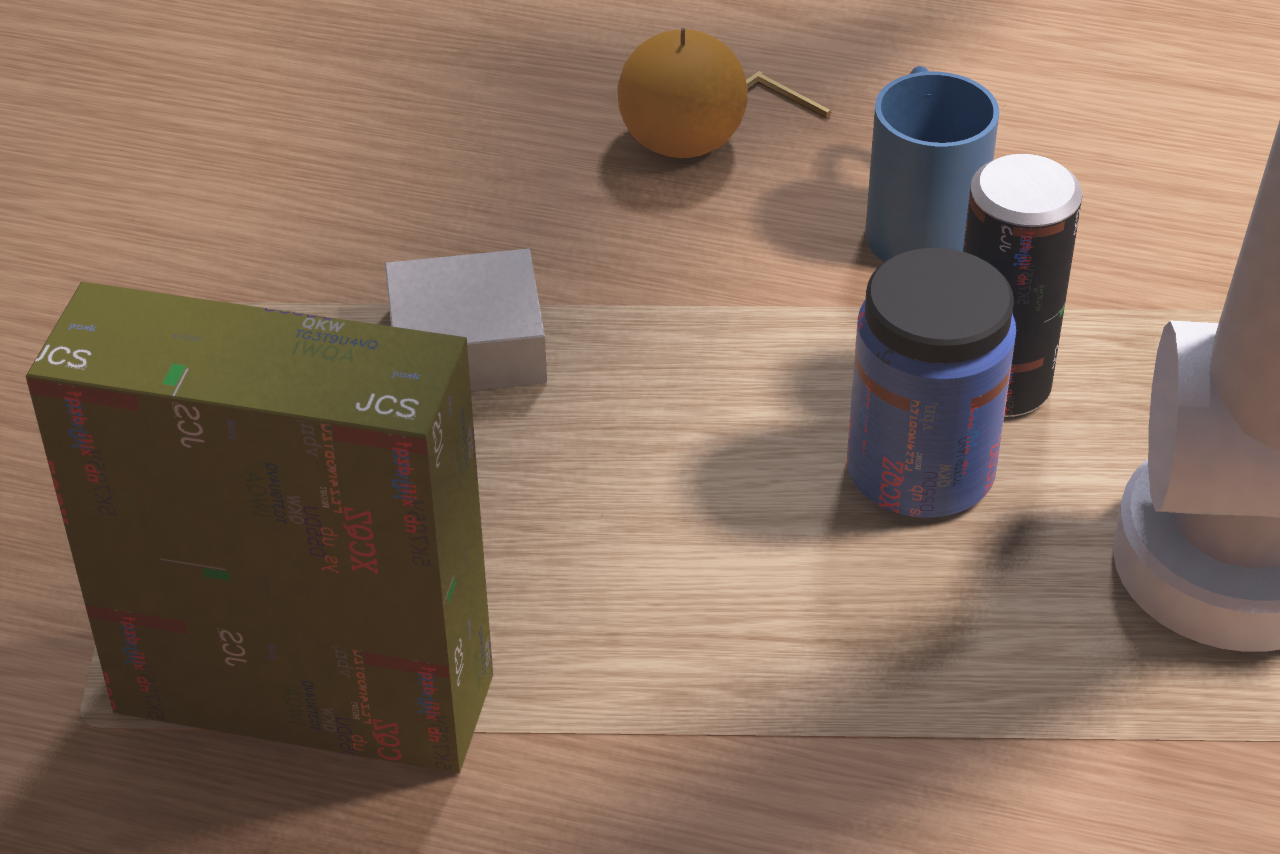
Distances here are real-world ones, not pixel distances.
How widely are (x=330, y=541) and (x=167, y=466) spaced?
71 mm

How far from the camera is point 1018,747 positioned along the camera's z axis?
3.465ft

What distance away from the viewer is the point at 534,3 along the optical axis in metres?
1.471

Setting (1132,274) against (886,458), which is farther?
(1132,274)

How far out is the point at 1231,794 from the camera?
3.402ft

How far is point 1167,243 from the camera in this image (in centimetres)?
130.3

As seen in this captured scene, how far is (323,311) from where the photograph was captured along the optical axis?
1.266m

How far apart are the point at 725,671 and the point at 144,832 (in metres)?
0.269

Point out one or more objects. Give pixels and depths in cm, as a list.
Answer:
- mug [922, 172]: 123.8 cm
- box [476, 311]: 121.5 cm

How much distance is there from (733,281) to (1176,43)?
1.151 feet

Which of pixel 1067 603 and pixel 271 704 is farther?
pixel 1067 603

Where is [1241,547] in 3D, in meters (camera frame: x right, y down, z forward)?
(0.274, 0.055, 1.076)

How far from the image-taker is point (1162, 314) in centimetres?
126.0

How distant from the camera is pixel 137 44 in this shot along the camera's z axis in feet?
4.735

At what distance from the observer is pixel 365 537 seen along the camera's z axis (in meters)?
0.947

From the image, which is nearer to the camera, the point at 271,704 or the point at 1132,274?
the point at 271,704

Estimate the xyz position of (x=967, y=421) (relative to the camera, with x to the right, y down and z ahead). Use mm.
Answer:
(153, -3, 1105)

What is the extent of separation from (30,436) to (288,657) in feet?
0.863
